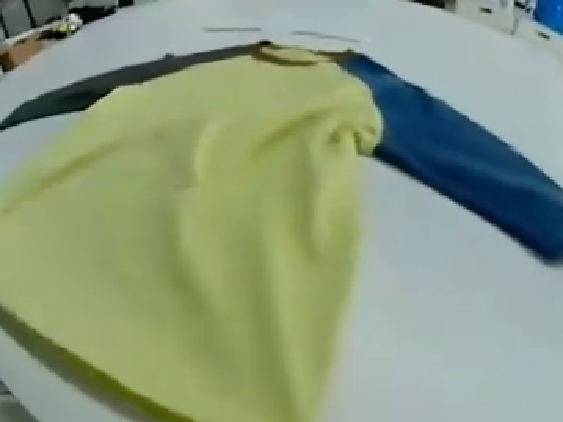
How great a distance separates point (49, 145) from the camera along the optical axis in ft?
1.063

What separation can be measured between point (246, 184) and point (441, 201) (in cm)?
13.1

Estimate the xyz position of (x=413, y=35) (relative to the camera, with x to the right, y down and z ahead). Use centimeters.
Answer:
(22.4, -33.1, 50.8)

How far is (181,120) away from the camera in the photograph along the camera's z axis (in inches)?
11.63

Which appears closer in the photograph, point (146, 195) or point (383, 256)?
point (383, 256)

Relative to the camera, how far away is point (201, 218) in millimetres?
204

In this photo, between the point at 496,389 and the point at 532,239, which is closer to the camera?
the point at 496,389

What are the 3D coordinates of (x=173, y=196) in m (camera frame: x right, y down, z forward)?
(-0.073, -0.012, 0.221)

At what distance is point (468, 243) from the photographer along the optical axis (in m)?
0.184

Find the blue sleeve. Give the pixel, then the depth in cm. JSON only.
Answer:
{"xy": [486, 171], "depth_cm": 23.0}

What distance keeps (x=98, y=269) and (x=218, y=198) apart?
90 millimetres

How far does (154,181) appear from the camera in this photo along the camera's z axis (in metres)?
0.236

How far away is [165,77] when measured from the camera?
386 mm

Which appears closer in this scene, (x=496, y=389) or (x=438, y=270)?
(x=496, y=389)

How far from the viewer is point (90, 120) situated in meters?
0.340

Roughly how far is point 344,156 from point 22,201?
0.957 ft

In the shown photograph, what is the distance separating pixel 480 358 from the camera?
0.133m

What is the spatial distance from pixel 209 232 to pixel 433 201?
0.479 ft
